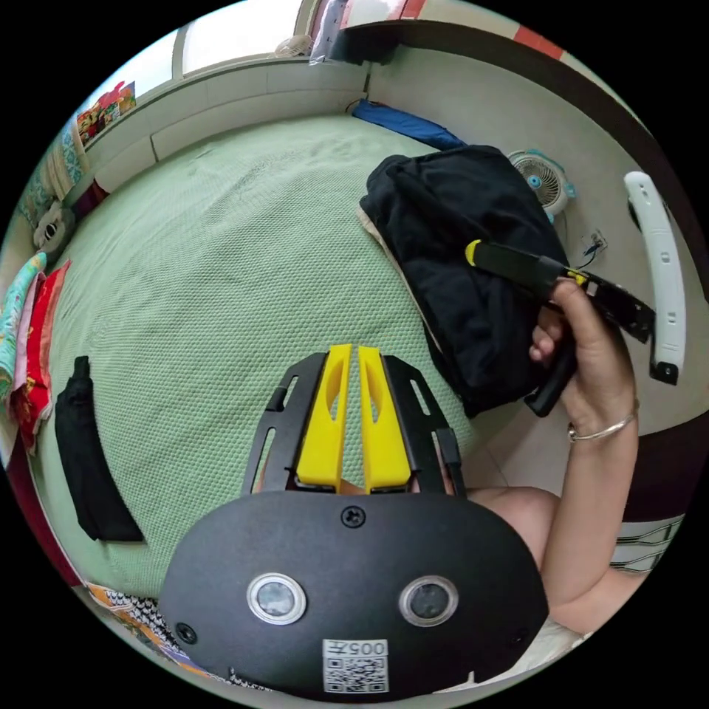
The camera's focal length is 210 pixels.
I need to know which is nearer the camera, pixel (369, 309) or pixel (349, 214). Reply in plain English.
Answer:
Of pixel (369, 309) and pixel (349, 214), nearest the camera position is pixel (369, 309).
Compare the depth of pixel (499, 413) and pixel (529, 437); which is closer to the camera? Reply in plain English.
Answer:
Of pixel (499, 413) and pixel (529, 437), the one in front from the camera's view is pixel (499, 413).
How far does pixel (499, 413) sit from pixel (369, 309)? Measure in cm. Reply in plain English.
Answer:
The straight-line distance between pixel (369, 309) and pixel (499, 413) is 27.2 cm.
At what distance from the camera does pixel (337, 261) appear? Measure in cm. Reply in plain English.
Answer:
Along the camera's viewing axis, pixel (337, 261) is 31.9 cm out.
What's the distance from my viewpoint to pixel (334, 256)? Measure in cm. Reply in plain English.
Answer:
From the lens, pixel (334, 256) is about 32.1 cm away.
